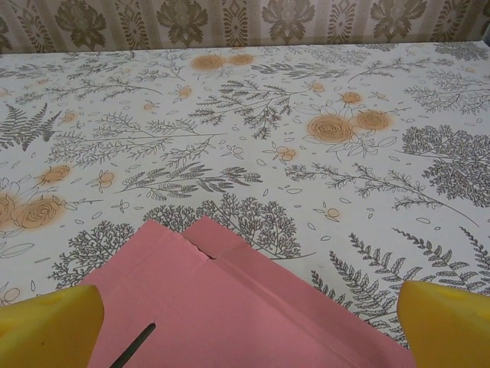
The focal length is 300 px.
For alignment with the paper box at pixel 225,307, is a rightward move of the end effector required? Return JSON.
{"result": false}
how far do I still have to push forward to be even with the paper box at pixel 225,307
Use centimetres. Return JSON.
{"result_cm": 5}
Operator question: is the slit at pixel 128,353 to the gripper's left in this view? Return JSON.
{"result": true}
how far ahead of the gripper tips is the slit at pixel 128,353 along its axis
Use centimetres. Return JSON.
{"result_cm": 3}
